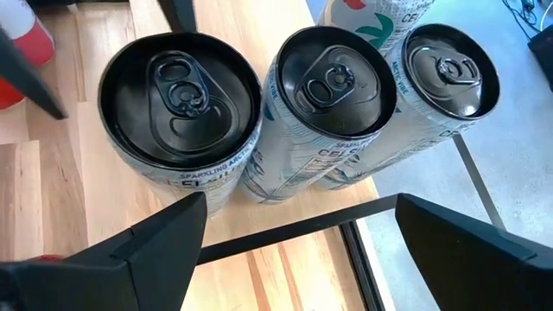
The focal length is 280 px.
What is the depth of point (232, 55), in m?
0.10
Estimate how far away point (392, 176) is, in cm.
146.8
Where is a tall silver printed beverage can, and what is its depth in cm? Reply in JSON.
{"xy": [329, 91], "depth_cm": 11.1}
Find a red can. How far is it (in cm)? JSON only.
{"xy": [22, 26], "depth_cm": 32.6}
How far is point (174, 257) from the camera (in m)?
0.08
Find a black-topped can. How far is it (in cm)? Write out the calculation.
Pixel: (179, 99)
Edge pixels: (104, 74), (253, 146)
Size in pixels = √((253 - 104)² + (146 - 74)²) = 165 px
True size ≈ 5.5 cm
Distance from the camera = focal length · true size / size in pixels = 280 · 5.5 / 165 = 9.3 cm
